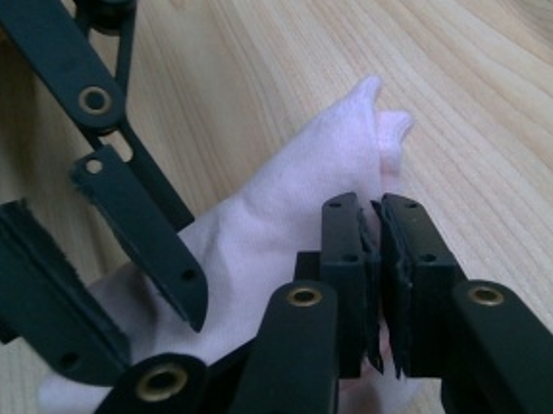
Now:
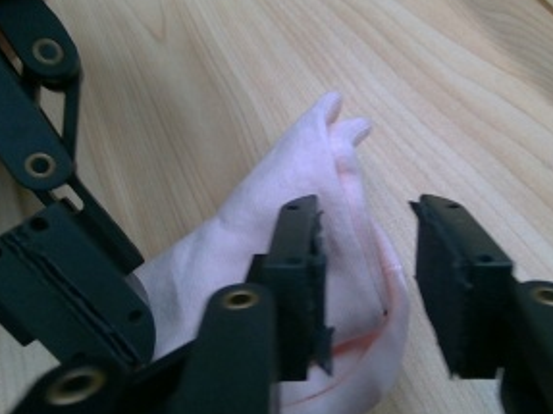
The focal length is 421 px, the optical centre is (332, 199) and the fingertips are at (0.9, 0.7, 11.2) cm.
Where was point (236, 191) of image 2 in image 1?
[263, 173]
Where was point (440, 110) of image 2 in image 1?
[473, 97]
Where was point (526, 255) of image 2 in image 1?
out of view
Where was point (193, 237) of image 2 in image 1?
[211, 218]
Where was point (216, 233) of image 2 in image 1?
[240, 218]
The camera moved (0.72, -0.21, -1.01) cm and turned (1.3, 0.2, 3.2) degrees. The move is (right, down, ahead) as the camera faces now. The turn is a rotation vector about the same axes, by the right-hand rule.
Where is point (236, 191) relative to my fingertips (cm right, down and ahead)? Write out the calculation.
In image 1: (263, 173)
Lens distortion: small
With the camera's turn undone = (263, 173) rotated by (-1.3, -0.2, -3.2) degrees = (260, 186)
Disparity in x = 260 - 236 = 24 px
Pixels from centre = 260 - 332 = -72 px
Depth = (focal length × move right - pixels from centre × move ahead) / disparity = (421 × 0.72 - (-72) × (-1.01)) / 24 = (303.12 - 72.72) / 24 = 230.4 / 24 = 9.6 cm
Right of the camera = (x - centre x) × depth / focal length = (236 - 332) × 9.6 / 421 = -2.2 cm
Down from the camera = (y - centre y) × depth / focal length = (191 - 199) × 9.6 / 421 = -0.2 cm
From the fingertips = (right, down, depth) - fingertips = (-2.2, -0.2, 9.6) - (0.9, 0.7, 11.2) = (-3.1, -0.9, -1.6) cm
Would closing now pinch that exact spot? maybe
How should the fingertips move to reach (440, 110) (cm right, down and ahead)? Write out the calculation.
In image 1: (473, 97)
Lens distortion: small
With the camera's turn undone = (473, 97) rotated by (-1.3, -0.2, -3.2) degrees = (465, 100)
Disparity in x = 465 - 440 = 25 px
Pixels from centre = 465 - 332 = 133 px
Depth = (focal length × move right - pixels from centre × move ahead) / disparity = (421 × 0.72 - 133 × (-1.01)) / 25 = (303.12 - (-134.33)) / 25 = 437.45 / 25 = 17.5 cm
Right of the camera = (x - centre x) × depth / focal length = (440 - 332) × 17.5 / 421 = 4.5 cm
Down from the camera = (y - centre y) × depth / focal length = (110 - 199) × 17.5 / 421 = -3.7 cm
From the fingertips = (right, down, depth) - fingertips = (4.5, -3.7, 17.5) - (0.9, 0.7, 11.2) = (3.6, -4.4, 6.3) cm
Would closing now pinch that exact spot? no
